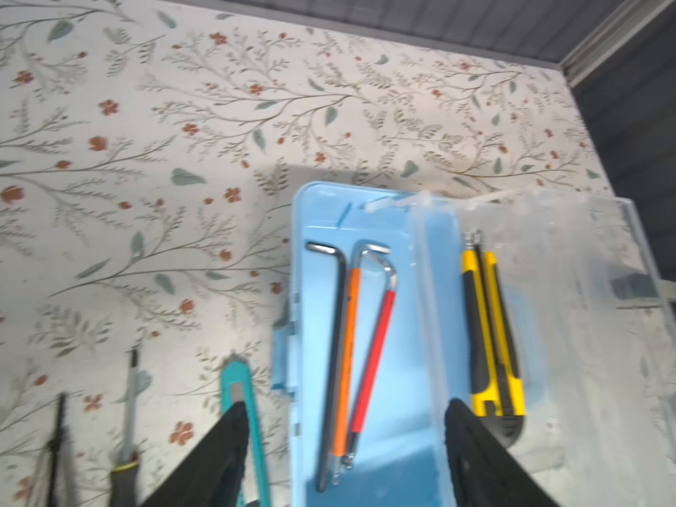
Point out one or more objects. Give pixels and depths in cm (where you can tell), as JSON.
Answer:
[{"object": "box", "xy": [305, 263]}, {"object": "yellow knife", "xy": [491, 333], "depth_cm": 22.4}]

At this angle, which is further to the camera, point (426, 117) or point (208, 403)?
point (426, 117)

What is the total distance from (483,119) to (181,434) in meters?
0.521

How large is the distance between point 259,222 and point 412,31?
0.413m

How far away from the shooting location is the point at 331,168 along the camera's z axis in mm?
334

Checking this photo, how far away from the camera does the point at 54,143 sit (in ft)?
0.870

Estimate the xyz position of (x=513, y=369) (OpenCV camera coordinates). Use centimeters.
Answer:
(13.6, 8.4, 21.5)

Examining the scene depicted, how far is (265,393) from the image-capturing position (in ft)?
0.823

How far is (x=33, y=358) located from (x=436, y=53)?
1.903 feet

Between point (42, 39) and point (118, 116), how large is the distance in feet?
0.337

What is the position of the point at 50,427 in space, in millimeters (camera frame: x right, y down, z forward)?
(-207, 117, 210)

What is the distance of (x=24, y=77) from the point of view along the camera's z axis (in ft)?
0.902

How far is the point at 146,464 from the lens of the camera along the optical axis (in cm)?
21.8

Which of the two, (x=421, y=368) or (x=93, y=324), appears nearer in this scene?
(x=93, y=324)

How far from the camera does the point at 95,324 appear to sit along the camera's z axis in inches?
9.23

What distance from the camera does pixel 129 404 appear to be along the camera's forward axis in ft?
0.738

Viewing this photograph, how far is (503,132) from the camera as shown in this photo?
17.18 inches

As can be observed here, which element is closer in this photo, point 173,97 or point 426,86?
point 173,97
